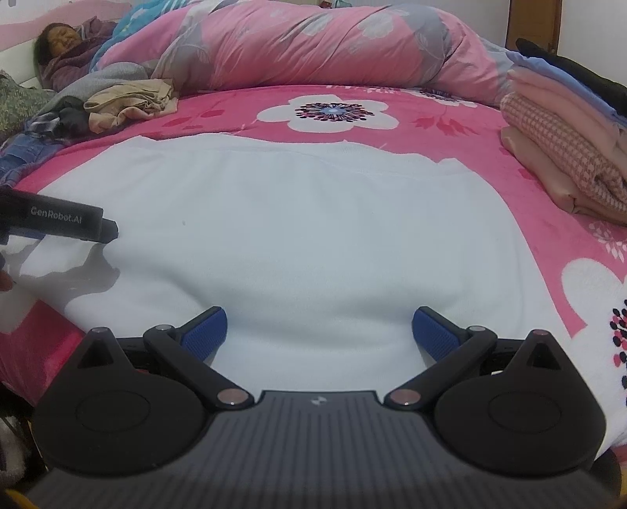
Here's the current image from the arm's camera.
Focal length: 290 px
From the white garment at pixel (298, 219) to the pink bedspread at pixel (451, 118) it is 0.511 m.
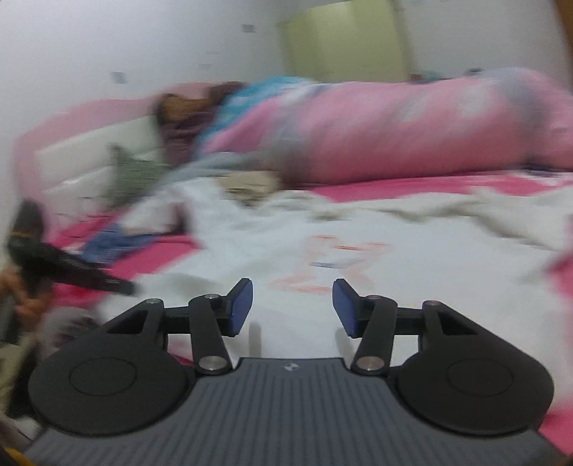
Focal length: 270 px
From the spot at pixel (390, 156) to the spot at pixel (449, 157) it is 0.137 m.
